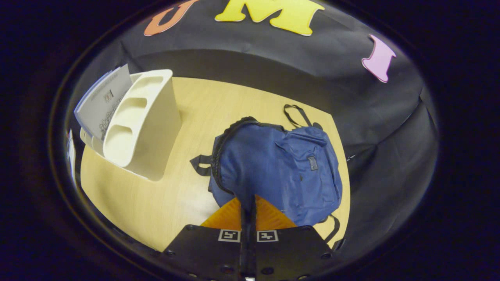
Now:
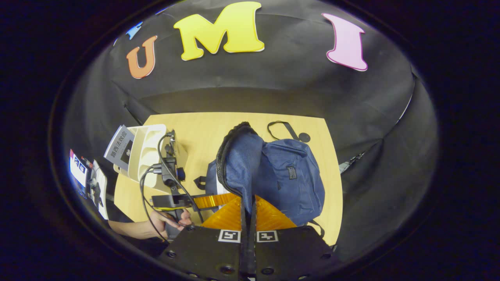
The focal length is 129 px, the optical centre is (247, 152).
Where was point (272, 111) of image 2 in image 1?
[288, 95]
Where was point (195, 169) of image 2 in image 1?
[192, 143]
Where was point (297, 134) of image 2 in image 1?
[311, 123]
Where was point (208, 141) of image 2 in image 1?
[211, 111]
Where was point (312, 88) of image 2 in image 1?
[337, 82]
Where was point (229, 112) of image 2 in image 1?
[240, 86]
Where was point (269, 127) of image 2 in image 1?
[286, 109]
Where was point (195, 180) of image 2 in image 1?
[192, 160]
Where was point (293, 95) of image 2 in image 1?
[317, 83]
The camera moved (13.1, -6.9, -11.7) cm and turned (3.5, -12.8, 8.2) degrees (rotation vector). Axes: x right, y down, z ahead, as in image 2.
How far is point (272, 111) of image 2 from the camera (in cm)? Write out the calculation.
In image 1: (288, 95)
Lens distortion: too large to triangulate
Depth by eye ≈ 61.2 cm
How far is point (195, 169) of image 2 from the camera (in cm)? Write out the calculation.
In image 1: (192, 143)
Lens distortion: small
Without the rotation = (192, 143) rotated by (-3.5, 12.8, -8.2) degrees = (223, 157)
Disparity in x = 223 - 195 = 28 px
Pixels from centre = 223 - 247 = -24 px
Depth = (focal length × move right - pixels from centre × move ahead) / disparity = (129 × 13.1 - (-24) × (-11.7)) / 28 = (1689.9 - 280.8) / 28 = 1409.1 / 28 = 50.3 cm
